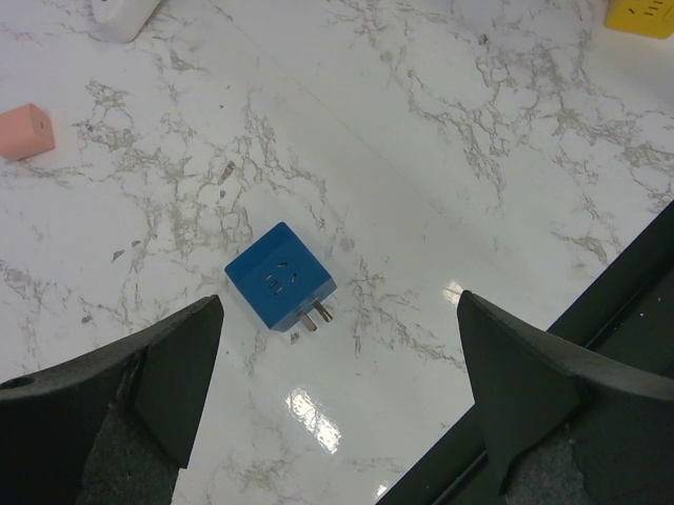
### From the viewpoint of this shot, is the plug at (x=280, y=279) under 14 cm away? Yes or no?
no

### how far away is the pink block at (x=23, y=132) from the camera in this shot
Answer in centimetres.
The distance from the camera to the pink block at (x=23, y=132) is 38.4 cm.

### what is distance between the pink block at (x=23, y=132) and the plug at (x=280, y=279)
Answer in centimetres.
The distance of the pink block at (x=23, y=132) from the plug at (x=280, y=279) is about 29.9 cm.

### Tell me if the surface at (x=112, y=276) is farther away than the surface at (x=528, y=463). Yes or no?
yes

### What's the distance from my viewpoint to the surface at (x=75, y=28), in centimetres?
From the lens, the surface at (x=75, y=28) is about 44.1 cm away.

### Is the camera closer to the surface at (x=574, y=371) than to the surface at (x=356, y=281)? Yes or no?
yes

